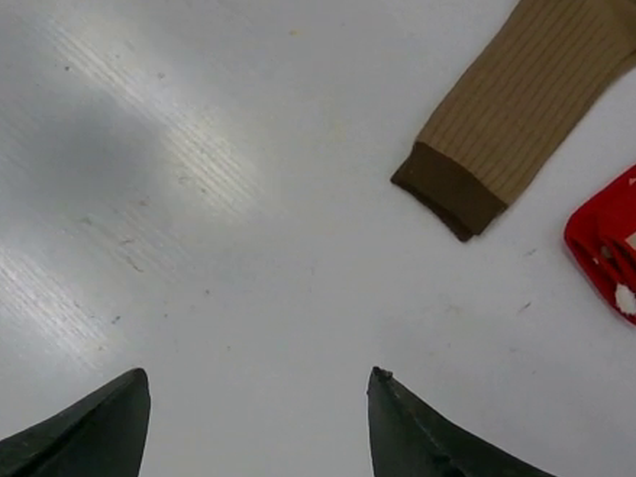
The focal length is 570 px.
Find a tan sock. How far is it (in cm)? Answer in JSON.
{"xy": [586, 25], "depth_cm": 36.8}
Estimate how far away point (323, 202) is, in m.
0.377
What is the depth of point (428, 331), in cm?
37.7
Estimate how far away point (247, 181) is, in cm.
37.8
